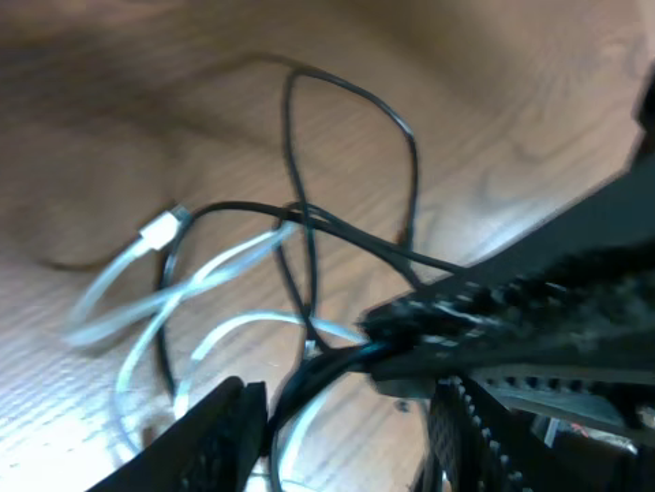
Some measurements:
Checking: how far is the point at column 253, row 223 from my camera right now (centimeters)? Roughly is fine. Number only.
=> 25
Say which is nearer to the lens: the point at column 419, row 372 or the point at column 142, row 62.
=> point at column 419, row 372
Distance of the point at column 605, row 112 from the lens (centimeters)? Roughly is fine. Number only.
=> 52
